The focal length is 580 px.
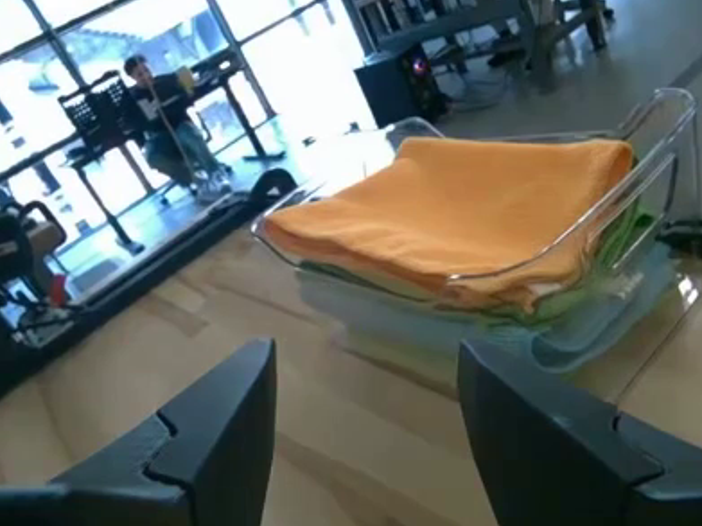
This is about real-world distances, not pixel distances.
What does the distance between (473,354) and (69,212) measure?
383.0 cm

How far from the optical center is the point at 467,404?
10.6cm

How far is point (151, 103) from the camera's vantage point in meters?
3.512

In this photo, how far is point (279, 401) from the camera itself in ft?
1.352

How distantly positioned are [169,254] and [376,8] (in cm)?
325.4

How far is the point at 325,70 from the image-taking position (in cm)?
394.4

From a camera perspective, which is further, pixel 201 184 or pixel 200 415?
pixel 201 184

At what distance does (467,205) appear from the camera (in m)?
0.376

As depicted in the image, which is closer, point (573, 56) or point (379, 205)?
point (379, 205)

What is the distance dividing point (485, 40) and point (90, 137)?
8.063 ft

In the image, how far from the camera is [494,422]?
0.094m

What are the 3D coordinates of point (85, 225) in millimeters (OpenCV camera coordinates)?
(-1645, -232, 3537)

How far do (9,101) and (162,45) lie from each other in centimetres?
95.2

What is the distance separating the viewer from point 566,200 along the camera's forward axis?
31.5 centimetres

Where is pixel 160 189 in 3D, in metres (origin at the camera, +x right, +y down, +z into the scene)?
(-1.198, -0.462, 3.623)

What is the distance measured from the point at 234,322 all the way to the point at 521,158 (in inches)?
12.30

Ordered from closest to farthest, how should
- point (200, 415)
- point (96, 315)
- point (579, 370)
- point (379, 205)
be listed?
point (200, 415), point (579, 370), point (379, 205), point (96, 315)

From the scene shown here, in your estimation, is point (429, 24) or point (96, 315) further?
point (429, 24)

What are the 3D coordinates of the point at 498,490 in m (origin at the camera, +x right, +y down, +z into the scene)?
(0.023, 0.036, 0.093)

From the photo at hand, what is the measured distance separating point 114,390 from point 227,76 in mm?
3475

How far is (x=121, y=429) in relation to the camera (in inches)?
18.43

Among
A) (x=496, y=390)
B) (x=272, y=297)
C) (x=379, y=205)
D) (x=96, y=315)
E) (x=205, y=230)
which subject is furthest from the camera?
(x=205, y=230)

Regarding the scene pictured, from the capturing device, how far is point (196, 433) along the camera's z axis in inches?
2.67
